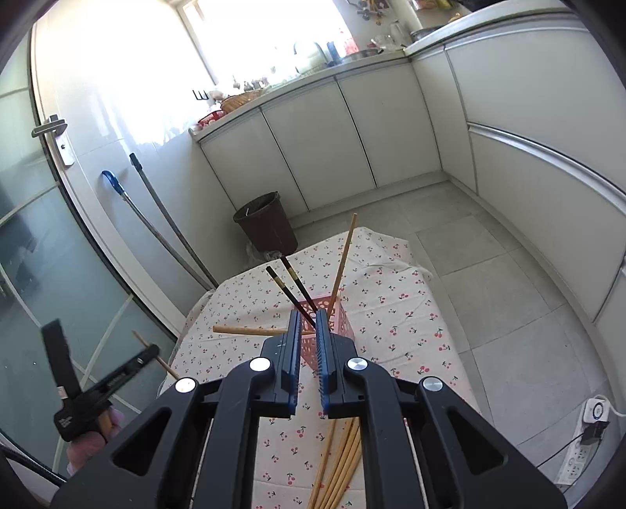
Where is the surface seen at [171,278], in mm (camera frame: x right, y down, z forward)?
(-486, 68, 756)

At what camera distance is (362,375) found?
66mm

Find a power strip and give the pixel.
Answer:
(575, 459)

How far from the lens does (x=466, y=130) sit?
27.55 inches

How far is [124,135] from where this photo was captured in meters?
0.647

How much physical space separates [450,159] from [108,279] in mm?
1440

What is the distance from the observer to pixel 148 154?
2.545ft

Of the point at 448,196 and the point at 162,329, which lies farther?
the point at 448,196

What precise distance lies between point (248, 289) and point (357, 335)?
0.353 m

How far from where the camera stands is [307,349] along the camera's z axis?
0.331 m

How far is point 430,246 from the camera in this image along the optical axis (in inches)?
34.16

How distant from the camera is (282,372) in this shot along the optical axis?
0.240 ft

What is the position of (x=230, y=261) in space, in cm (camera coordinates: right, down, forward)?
(-39.9, 1.2, 118.2)

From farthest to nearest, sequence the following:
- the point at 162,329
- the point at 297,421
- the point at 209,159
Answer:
the point at 209,159 → the point at 162,329 → the point at 297,421

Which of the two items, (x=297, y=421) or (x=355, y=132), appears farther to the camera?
(x=355, y=132)

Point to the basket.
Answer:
(344, 321)

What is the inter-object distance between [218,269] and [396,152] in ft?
3.524

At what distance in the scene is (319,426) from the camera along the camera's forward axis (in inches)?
11.25

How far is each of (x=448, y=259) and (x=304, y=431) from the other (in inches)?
29.47
